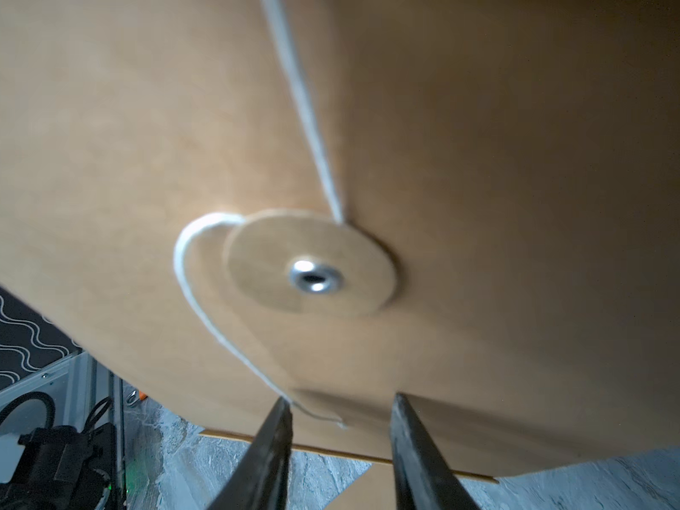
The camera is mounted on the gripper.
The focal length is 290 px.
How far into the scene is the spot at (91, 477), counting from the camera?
40.3 cm

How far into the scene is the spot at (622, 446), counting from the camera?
11.2 cm

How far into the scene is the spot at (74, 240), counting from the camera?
6.8 cm

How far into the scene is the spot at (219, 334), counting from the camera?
9.0 cm

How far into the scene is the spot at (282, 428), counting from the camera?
8.3 cm

